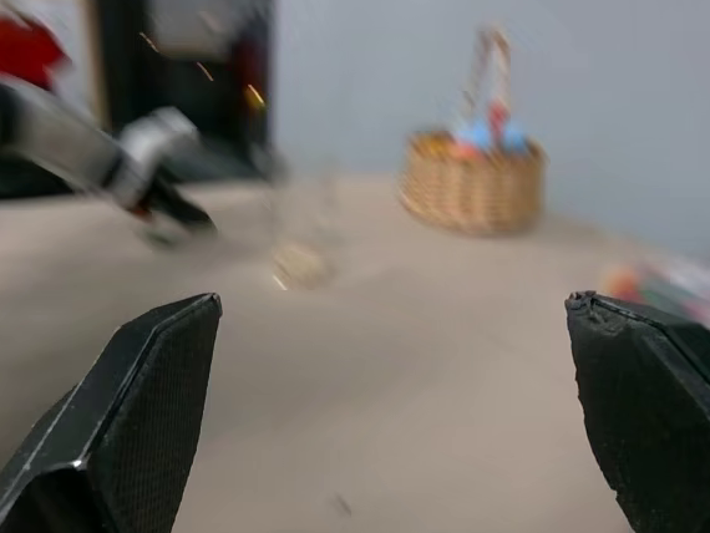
The spot at [586, 321] appears at a camera distance of 9.4 centimeters.
Of the pair the spot at [325, 274] and the spot at [657, 466], the one farther out is the spot at [325, 274].
Of the spot at [77, 161] and the spot at [183, 462], the one nearer the lens is the spot at [183, 462].
The camera sees the spot at [163, 228] at a depth of 54.1 centimeters.
From the lens, the spot at [681, 437] is about 6.5 centimeters away.
